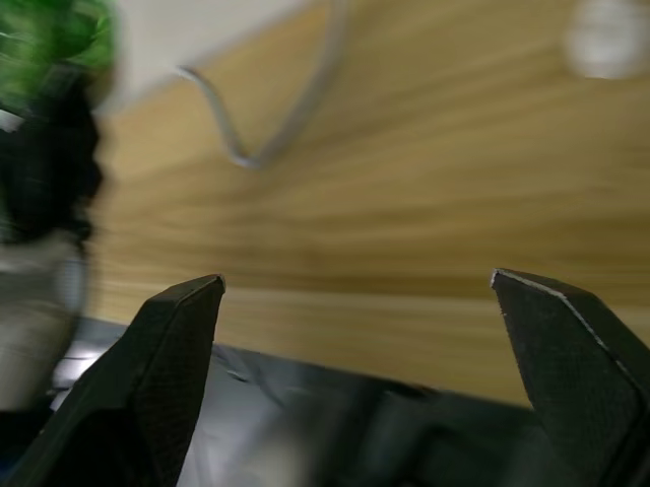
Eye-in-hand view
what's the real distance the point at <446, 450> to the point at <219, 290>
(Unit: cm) Straight line: 86.4 cm.
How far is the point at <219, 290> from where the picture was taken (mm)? Estimated at 102 mm.
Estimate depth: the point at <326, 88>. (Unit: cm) It's 31.4 cm away.
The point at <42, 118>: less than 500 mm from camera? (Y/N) Y
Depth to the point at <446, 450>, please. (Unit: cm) I'd say 80.7 cm.
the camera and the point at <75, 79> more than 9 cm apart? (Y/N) Y
